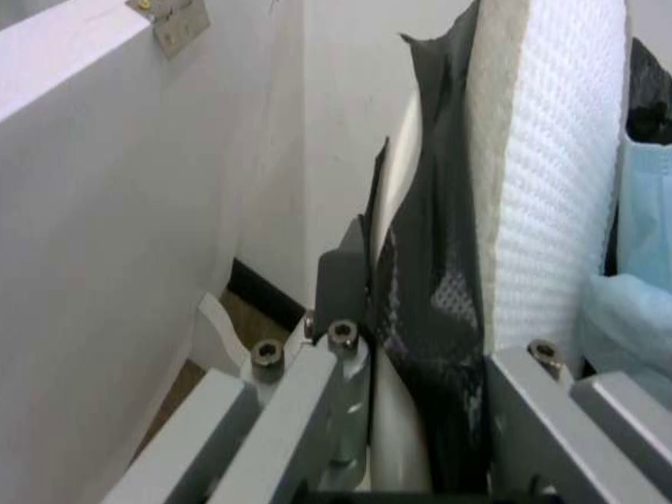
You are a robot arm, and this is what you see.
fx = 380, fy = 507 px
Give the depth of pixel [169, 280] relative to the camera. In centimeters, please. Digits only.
32.9
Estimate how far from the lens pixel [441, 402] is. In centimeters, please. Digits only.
8.8
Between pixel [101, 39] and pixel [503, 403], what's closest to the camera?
pixel [503, 403]
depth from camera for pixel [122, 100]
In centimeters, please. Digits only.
17.5
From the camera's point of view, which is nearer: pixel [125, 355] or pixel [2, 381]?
pixel [2, 381]
